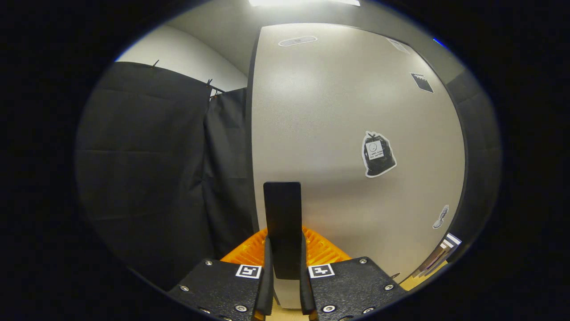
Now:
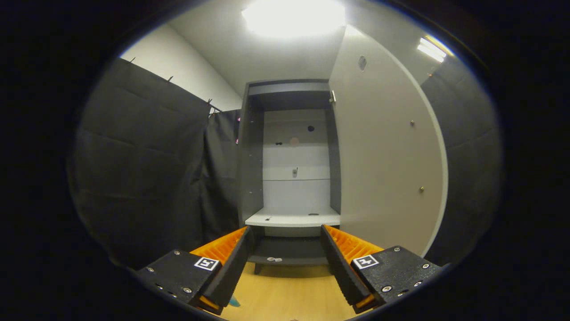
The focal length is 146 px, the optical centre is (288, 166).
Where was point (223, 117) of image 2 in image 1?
[228, 99]
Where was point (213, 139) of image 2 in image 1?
[217, 126]
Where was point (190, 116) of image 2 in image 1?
[188, 104]
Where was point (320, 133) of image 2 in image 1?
hidden
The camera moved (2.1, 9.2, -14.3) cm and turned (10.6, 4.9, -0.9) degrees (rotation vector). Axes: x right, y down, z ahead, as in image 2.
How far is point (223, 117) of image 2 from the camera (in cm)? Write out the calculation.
In image 1: (228, 99)
Lens distortion: too large to triangulate
Depth by eye: about 127.4 cm
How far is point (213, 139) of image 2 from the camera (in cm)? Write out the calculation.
In image 1: (217, 126)
Lens distortion: too large to triangulate
Depth by eye: about 112.9 cm
